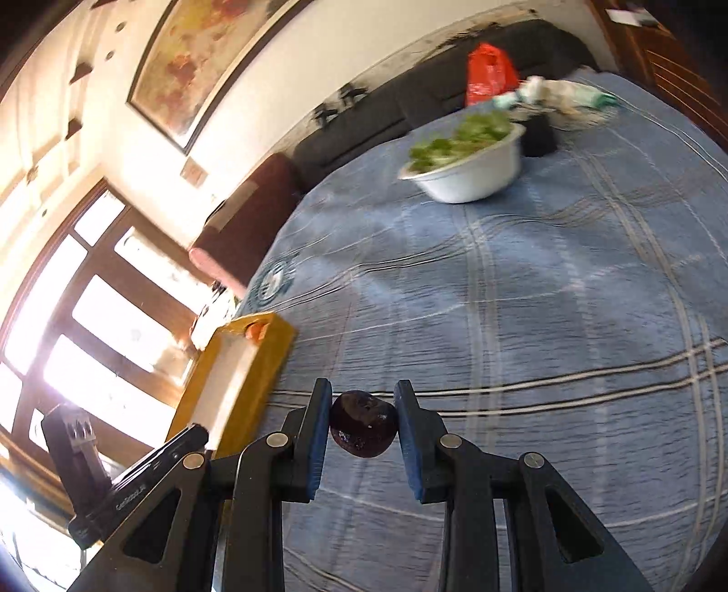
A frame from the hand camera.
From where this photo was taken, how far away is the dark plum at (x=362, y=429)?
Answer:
10.2 cm from the camera.
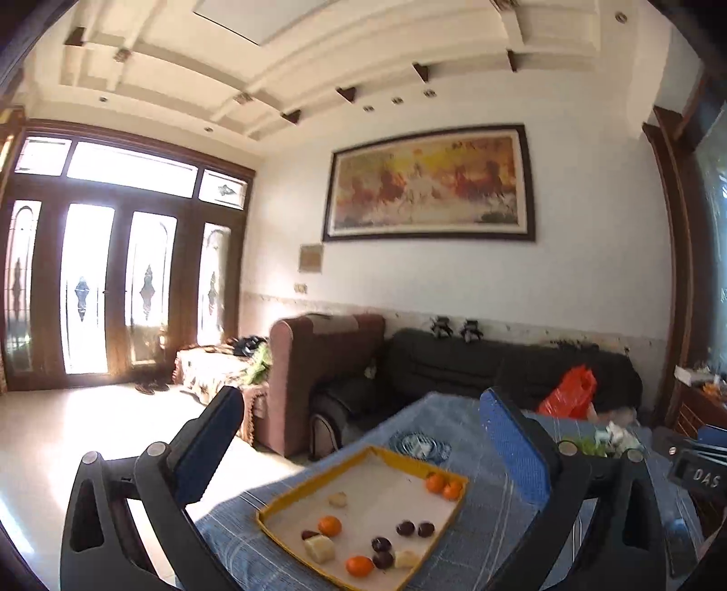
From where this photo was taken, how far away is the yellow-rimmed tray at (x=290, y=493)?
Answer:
36.7 cm from the camera.
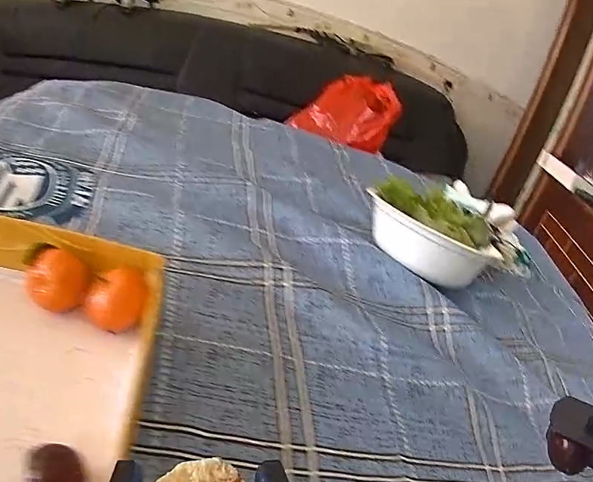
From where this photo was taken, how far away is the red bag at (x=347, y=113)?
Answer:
118.2 cm from the camera.
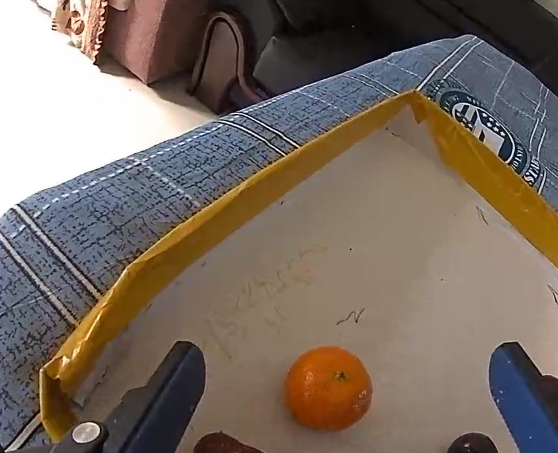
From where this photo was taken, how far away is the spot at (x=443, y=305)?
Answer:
23.0 cm from the camera.
